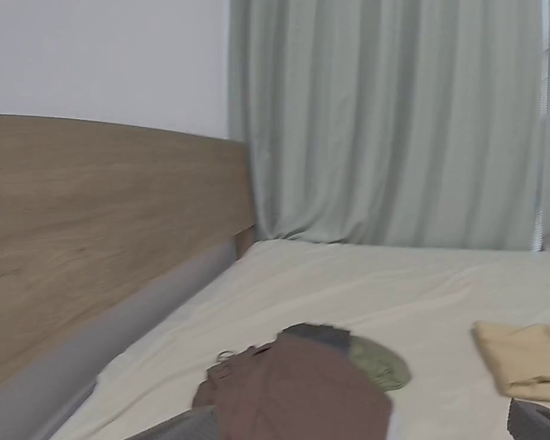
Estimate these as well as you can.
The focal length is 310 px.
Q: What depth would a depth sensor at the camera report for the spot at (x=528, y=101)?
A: About 110cm.
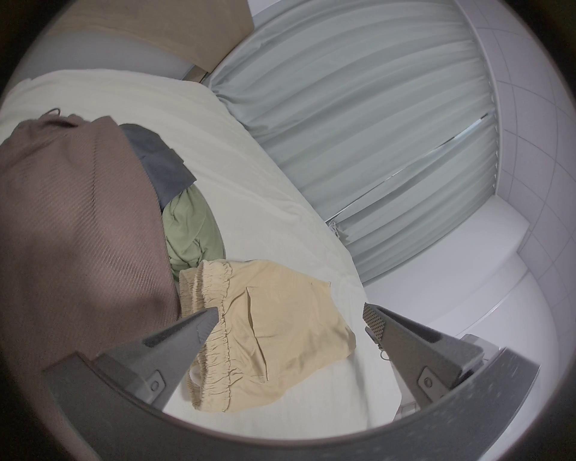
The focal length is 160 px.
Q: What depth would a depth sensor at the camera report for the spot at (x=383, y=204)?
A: About 128cm.
